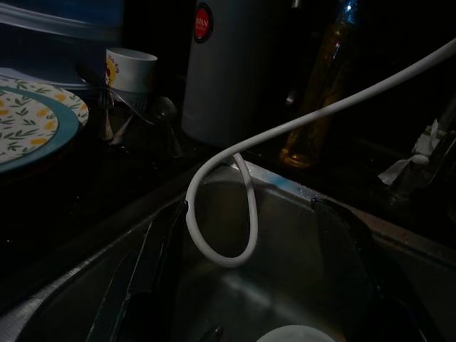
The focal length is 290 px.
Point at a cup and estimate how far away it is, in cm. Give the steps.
Pixel: (130, 68)
Endpoints: (106, 67), (154, 73)
Size in pixels = sqrt((154 - 106)^2 + (73 - 67)^2) = 48 px
Physical size: about 7.7 cm
Depth = focal length * physical size / size in pixels = 290 * 7.7 / 48 = 46.5 cm
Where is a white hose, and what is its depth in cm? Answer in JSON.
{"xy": [447, 50], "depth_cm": 24.1}
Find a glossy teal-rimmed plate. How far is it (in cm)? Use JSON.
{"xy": [68, 124], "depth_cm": 28.5}
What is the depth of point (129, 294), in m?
0.063
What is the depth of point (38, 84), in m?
0.347
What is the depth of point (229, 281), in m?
0.465
